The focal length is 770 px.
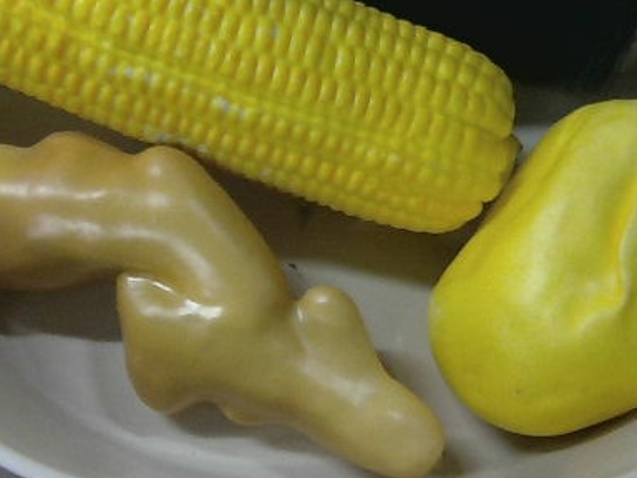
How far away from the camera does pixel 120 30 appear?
0.171 metres

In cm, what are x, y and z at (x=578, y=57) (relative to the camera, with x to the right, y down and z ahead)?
(7.6, -5.3, 22.9)

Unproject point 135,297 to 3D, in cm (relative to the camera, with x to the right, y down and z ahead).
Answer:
(-4.1, 1.3, 17.1)

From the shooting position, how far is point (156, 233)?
6.71 inches

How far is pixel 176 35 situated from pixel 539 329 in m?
0.103

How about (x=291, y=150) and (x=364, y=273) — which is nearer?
(x=291, y=150)

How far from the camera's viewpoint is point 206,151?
7.26 inches

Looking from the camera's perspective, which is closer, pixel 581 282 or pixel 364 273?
pixel 581 282

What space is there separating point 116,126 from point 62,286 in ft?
0.136

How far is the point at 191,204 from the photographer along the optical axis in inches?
6.76

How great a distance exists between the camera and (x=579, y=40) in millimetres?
227

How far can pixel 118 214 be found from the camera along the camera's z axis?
0.566 ft

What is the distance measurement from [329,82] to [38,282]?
0.085 m

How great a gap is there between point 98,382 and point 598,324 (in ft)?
0.393

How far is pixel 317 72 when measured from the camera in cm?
18.0

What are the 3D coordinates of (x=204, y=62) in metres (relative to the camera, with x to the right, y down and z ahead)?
(-0.026, -0.040, 0.175)

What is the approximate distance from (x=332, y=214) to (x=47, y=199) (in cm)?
7.9

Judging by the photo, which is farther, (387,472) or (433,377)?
(433,377)

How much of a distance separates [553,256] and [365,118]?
0.053m

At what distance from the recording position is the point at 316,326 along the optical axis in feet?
0.566

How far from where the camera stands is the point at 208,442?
190 millimetres
